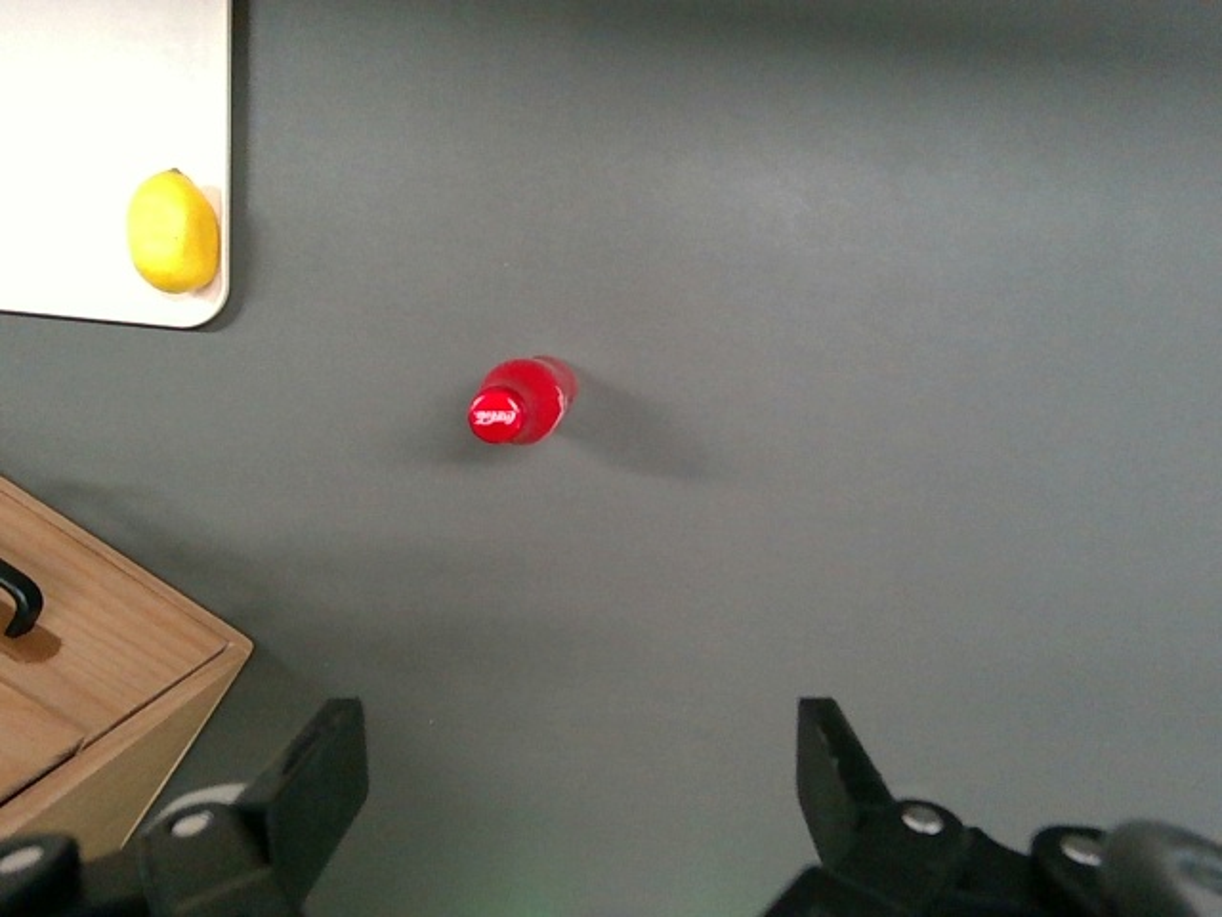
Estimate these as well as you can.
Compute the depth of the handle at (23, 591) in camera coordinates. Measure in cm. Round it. 45 centimetres.
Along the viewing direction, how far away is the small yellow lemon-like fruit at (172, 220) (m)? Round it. 0.50 metres.
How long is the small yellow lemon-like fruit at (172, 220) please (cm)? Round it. 8 centimetres.
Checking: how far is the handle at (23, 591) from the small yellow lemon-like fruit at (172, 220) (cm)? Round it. 26 centimetres.
